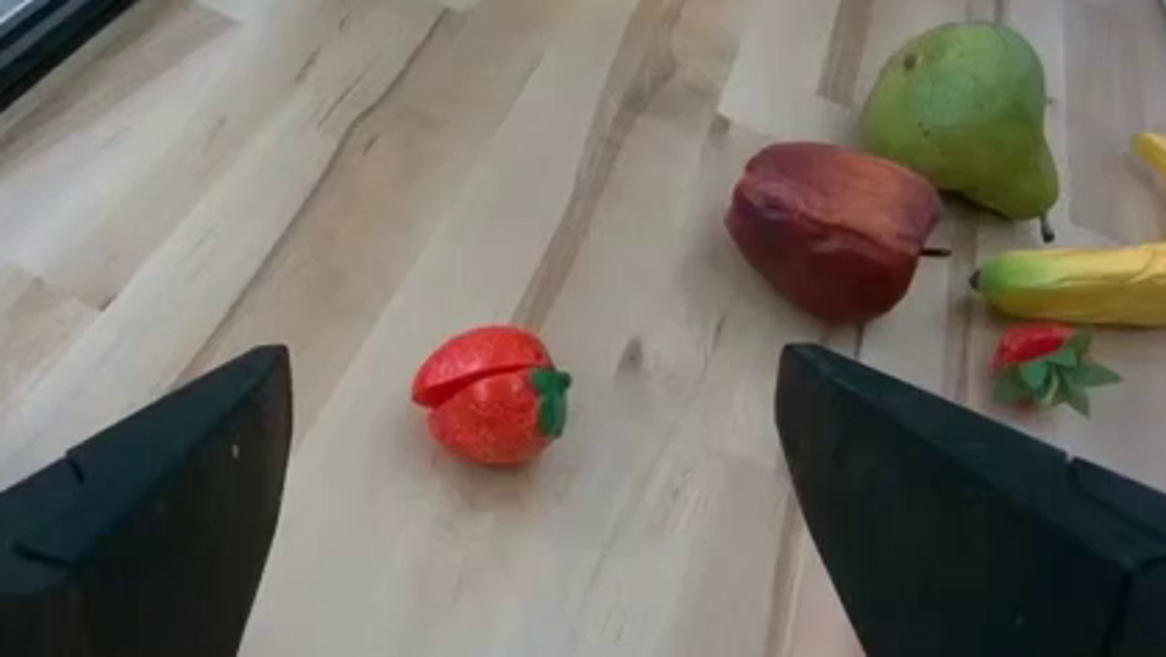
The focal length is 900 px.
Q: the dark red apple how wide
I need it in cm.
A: 7.1
